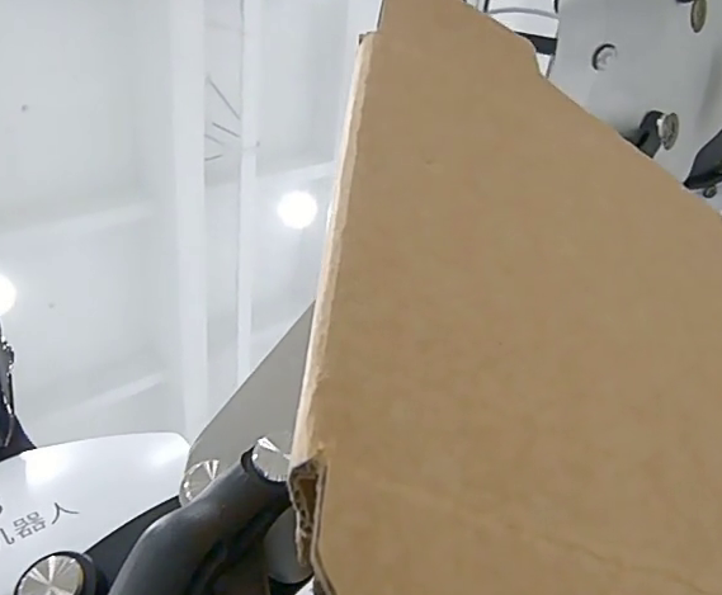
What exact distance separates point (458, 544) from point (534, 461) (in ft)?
0.05

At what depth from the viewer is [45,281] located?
3545mm

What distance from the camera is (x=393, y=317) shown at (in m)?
0.07

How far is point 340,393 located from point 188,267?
13.049 feet

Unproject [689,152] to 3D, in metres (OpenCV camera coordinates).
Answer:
(0.104, -0.046, 0.200)

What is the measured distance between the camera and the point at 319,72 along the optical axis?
407.3cm

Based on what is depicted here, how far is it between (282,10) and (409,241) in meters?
4.15

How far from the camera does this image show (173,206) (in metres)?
3.71

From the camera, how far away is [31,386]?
3.69m

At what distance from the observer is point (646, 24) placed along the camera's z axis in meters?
0.18

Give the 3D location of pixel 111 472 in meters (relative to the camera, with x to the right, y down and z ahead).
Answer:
(-0.151, 0.103, 0.346)

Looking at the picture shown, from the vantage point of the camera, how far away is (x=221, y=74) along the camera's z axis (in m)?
3.70

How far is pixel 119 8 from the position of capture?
3288 millimetres

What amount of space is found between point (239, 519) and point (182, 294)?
4016mm

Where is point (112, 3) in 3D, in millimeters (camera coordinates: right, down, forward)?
(-1430, -1591, 3256)

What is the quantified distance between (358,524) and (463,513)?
12 mm

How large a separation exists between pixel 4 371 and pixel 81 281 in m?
3.54

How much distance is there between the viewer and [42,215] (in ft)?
11.21
